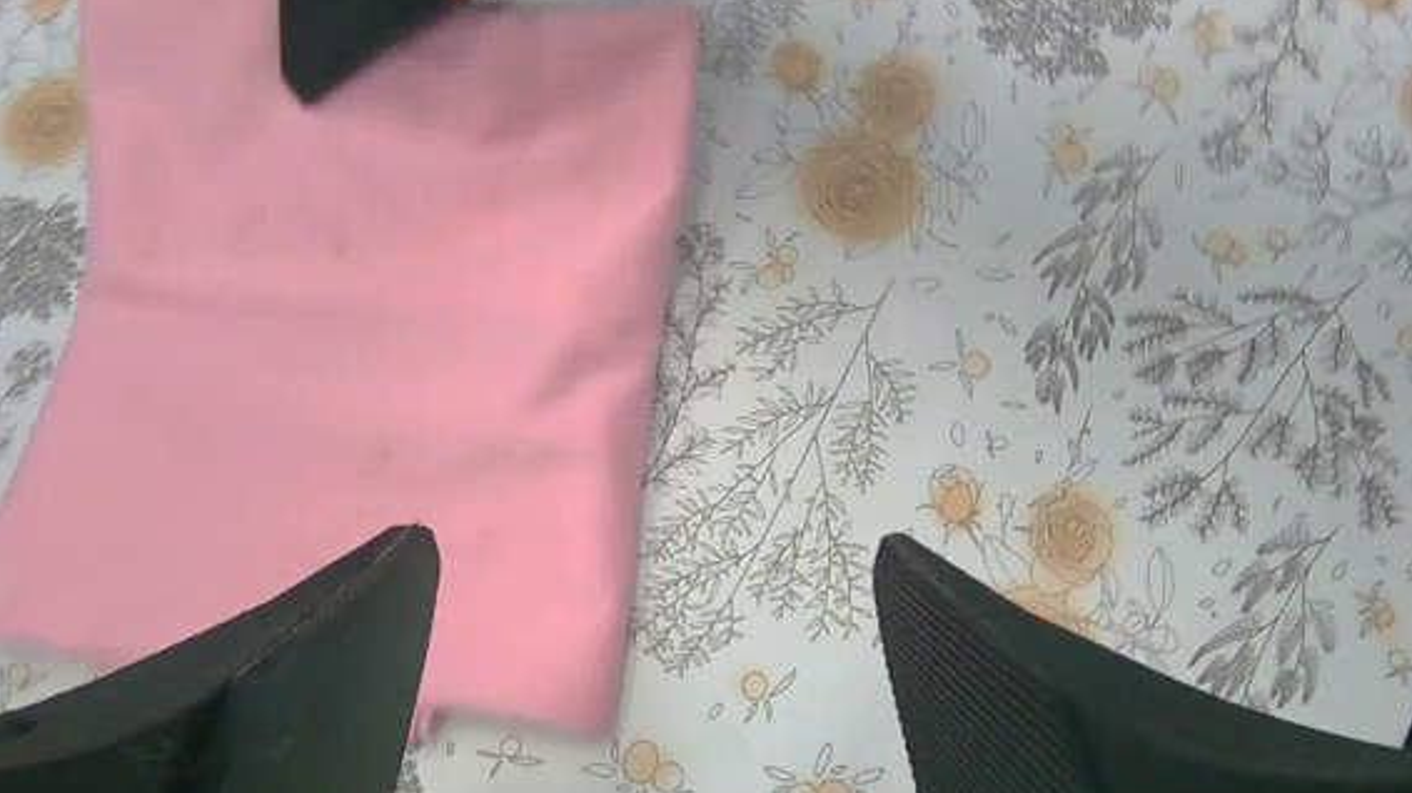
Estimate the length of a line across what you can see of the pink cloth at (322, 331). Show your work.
Actual size ≈ 20.5 cm
Edge pixels: (80, 296), (653, 379)
Apparent size = √((653 − 80)² + (379 − 296)²) = 579 px
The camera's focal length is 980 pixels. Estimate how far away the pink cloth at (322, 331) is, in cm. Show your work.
Depth = focal length × actual size / apparent size = 980 × 20.5 / 579 = 34.7 cm
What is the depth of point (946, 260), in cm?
34.6
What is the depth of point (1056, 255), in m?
0.345
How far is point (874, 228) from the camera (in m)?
0.351
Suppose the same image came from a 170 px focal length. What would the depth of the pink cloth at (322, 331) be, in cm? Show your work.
Depth = focal length × actual size / apparent size = 170 × 20.5 / 579 = 6.0 cm
